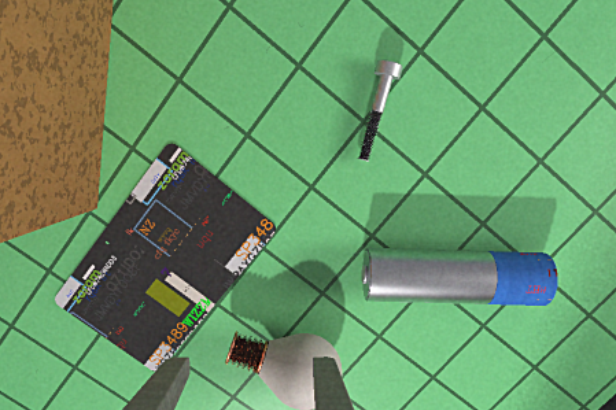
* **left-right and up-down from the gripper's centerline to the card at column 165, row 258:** Left by 44 millimetres; up by 6 millimetres
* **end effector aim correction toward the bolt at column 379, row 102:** Right by 41 millimetres; up by 66 millimetres
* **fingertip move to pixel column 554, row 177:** Right by 113 millimetres; up by 39 millimetres; forward by 80 millimetres
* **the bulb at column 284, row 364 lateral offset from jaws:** Right by 6 millimetres
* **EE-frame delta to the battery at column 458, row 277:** Right by 71 millimetres; up by 3 millimetres; forward by 60 millimetres
